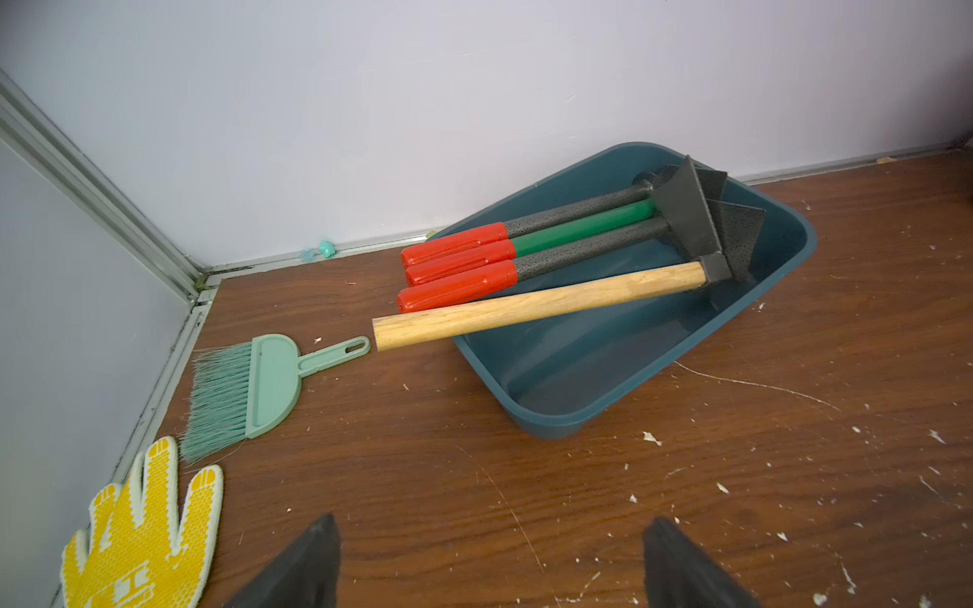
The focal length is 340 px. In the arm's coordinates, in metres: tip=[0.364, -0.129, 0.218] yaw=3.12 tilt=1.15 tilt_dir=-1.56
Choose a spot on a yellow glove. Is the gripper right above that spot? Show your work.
Yellow glove: pixel (143, 562)
Going straight down, the gripper lands at: (504, 588)
Gap right in the image ≈ -0.291 m
Gap up in the image ≈ 0.017 m
Image right, in the arm's axes = (cos(yaw), sin(yaw)) = (cos(3.12), sin(3.12)) = (-1.000, 0.022)
Image up, in the arm's axes = (-sin(yaw), cos(yaw)) = (-0.022, -1.000)
Move = gap right × image right + gap up × image up = -0.291 × (-1.000, 0.022) + 0.017 × (-0.022, -1.000) = (0.291, -0.023) m
Goal = tip + move = (0.364, -0.129) + (0.291, -0.023) = (0.655, -0.152) m
Length of the move = √(0.291² + (-0.023)²) = 0.292 m
Lined up (within 0.02 m)? 0.292 ≥ 0.02, so no
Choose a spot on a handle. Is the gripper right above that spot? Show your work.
Handle: pixel (400, 330)
Going straight down, the gripper lands at: (504, 588)
Gap right in the image ≈ -0.073 m
Gap up in the image ≈ 0.147 m
Image right, in the arm's axes = (cos(yaw), sin(yaw)) = (cos(3.12), sin(3.12)) = (-1.000, 0.022)
Image up, in the arm's axes = (-sin(yaw), cos(yaw)) = (-0.022, -1.000)
Move = gap right × image right + gap up × image up = -0.073 × (-1.000, 0.022) + 0.147 × (-0.022, -1.000) = (0.070, -0.149) m
Goal = tip + move = (0.364, -0.129) + (0.070, -0.149) = (0.434, -0.278) m
Length of the move = √(0.070² + (-0.149)²) = 0.165 m
Lined up (within 0.02 m)? 0.165 ≥ 0.02, so no
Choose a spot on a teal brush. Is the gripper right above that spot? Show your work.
Teal brush: pixel (248, 376)
Going straight down, the gripper lands at: (504, 588)
Gap right in the image ≈ -0.272 m
Gap up in the image ≈ 0.177 m
Image right, in the arm's axes = (cos(yaw), sin(yaw)) = (cos(3.12), sin(3.12)) = (-1.000, 0.022)
Image up, in the arm's axes = (-sin(yaw), cos(yaw)) = (-0.022, -1.000)
Move = gap right × image right + gap up × image up = -0.272 × (-1.000, 0.022) + 0.177 × (-0.022, -1.000) = (0.268, -0.183) m
Goal = tip + move = (0.364, -0.129) + (0.268, -0.183) = (0.632, -0.312) m
Length of the move = √(0.268² + (-0.183)²) = 0.325 m
Lined up (within 0.02 m)? 0.325 ≥ 0.02, so no
